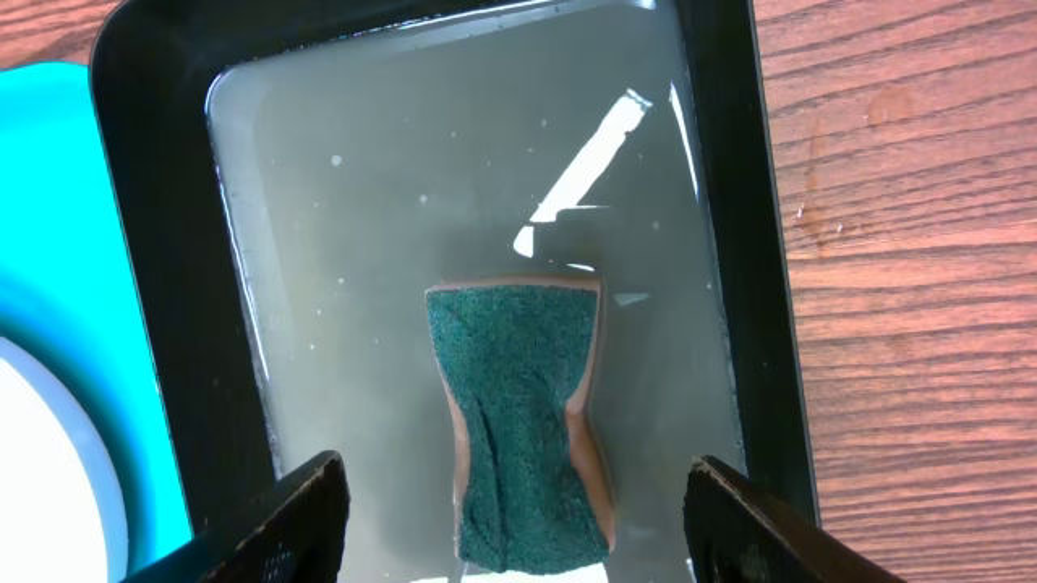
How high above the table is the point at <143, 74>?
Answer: 2.6cm
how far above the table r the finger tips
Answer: 9.4cm
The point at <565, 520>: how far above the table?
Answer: 2.7cm
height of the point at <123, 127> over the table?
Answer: 3.2cm
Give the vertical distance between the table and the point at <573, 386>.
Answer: 2.5cm
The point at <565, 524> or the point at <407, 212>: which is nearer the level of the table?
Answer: The point at <407, 212>
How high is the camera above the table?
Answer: 18.5cm
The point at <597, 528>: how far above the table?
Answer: 2.7cm
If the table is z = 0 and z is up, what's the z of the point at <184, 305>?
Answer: 2.5cm
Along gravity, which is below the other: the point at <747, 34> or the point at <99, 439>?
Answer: The point at <99, 439>
